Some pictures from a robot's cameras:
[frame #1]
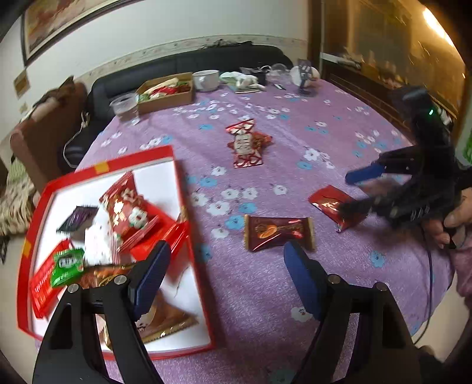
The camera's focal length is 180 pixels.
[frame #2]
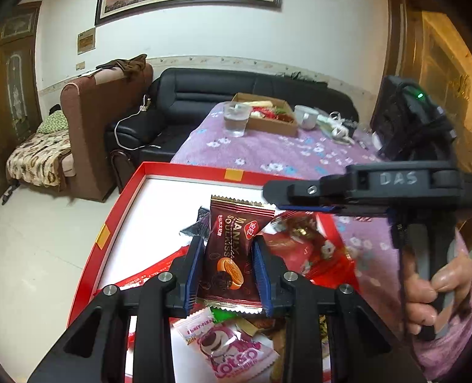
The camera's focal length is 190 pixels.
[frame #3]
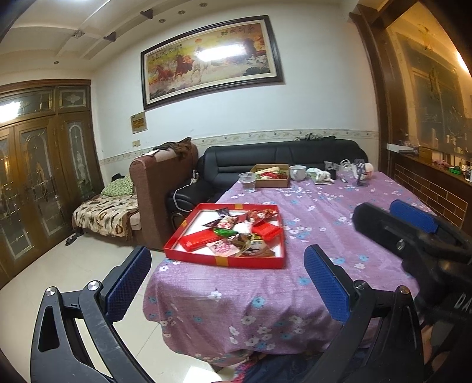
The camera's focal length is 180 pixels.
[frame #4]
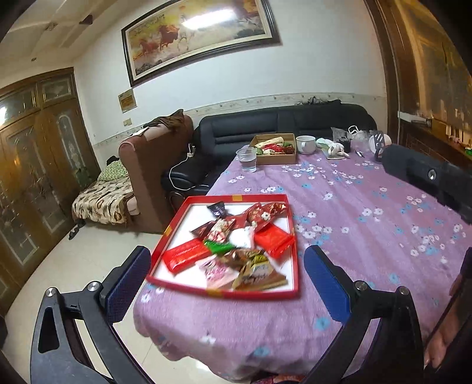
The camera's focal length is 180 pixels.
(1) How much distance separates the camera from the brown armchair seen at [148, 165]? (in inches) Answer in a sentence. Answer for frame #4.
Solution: The distance between the lens and the brown armchair seen at [148, 165] is 52.4 inches.
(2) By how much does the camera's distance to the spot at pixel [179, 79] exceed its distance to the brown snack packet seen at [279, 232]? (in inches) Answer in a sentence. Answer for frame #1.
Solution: The extra depth of the spot at pixel [179, 79] over the brown snack packet seen at [279, 232] is 17.0 inches.
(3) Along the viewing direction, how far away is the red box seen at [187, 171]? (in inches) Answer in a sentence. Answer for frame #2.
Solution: The range from the camera to the red box seen at [187, 171] is 10.3 inches.
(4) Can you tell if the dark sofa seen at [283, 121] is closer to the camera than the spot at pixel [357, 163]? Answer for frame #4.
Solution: no
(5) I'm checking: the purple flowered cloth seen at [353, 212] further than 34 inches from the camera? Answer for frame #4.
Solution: no
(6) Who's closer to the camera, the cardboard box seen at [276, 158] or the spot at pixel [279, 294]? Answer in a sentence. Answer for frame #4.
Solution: Comparing the cardboard box seen at [276, 158] with the spot at pixel [279, 294], the nearer to the camera is the spot at pixel [279, 294].
